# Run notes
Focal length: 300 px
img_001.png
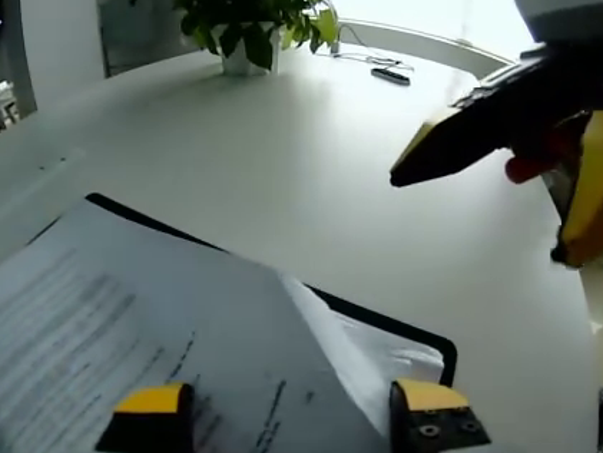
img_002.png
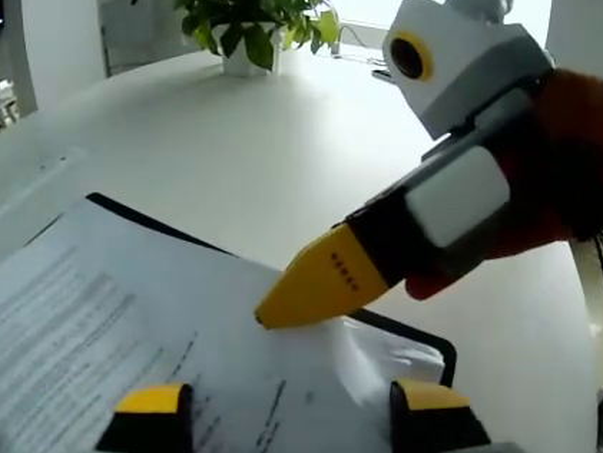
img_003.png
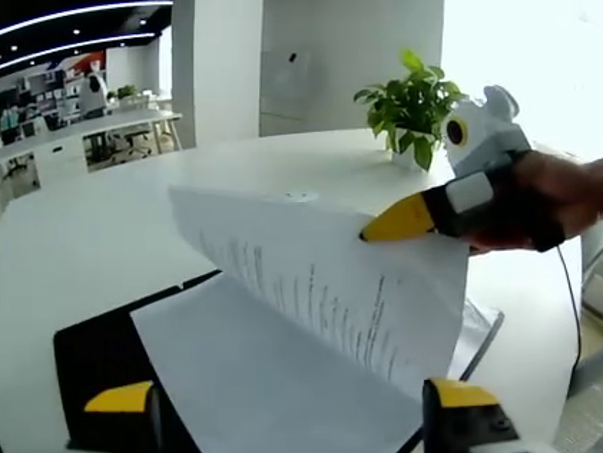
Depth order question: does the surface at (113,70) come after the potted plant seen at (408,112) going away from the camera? yep
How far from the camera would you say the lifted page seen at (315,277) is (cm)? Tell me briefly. 23.0 cm from the camera.
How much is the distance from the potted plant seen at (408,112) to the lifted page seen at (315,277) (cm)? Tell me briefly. My estimate is 74.8 cm.
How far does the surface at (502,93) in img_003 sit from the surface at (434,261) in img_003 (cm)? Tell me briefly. About 16.3 cm, straight-line.
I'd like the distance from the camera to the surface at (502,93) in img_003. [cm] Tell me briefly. I'd say 20.3 cm.
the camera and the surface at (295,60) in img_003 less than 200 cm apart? nope
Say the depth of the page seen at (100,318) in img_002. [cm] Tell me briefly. Maybe 13.3 cm.
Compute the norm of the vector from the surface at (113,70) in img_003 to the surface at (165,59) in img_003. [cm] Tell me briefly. Roughly 135.1 cm in a straight line.
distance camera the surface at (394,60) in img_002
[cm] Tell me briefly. It's about 13.5 cm away.
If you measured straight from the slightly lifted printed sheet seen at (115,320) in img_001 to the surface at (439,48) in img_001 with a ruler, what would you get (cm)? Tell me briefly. About 223.4 cm.
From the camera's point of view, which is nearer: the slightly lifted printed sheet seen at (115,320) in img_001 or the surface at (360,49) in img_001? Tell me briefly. Looks like the slightly lifted printed sheet seen at (115,320) in img_001.
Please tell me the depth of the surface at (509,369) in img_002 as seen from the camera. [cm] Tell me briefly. Approximately 13.0 cm.
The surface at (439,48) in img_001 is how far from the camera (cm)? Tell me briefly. About 164.5 cm.
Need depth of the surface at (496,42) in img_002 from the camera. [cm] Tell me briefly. Depth: 8.6 cm.
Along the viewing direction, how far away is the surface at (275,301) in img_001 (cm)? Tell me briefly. Approximately 15.0 cm.
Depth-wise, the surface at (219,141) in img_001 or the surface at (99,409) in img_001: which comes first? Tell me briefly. The closer one is the surface at (99,409) in img_001.
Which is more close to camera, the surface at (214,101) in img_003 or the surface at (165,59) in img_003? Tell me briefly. The surface at (214,101) in img_003 sits closer.
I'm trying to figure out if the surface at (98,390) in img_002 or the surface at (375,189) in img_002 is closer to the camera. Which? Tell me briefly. The surface at (98,390) in img_002, by the look of it.
